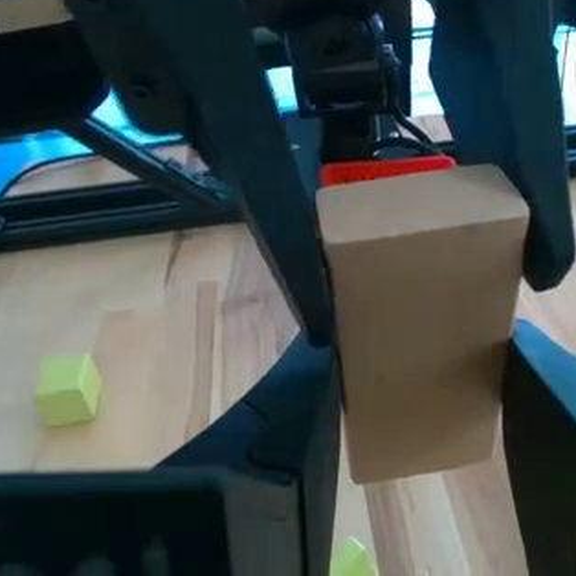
<question>Please report the distance between the lens and the green cube @ <70, 375>.</question>
<answer>0.368 metres</answer>
<question>How much is the width of the green cube @ <70, 375>?</question>
<answer>0.037 metres</answer>
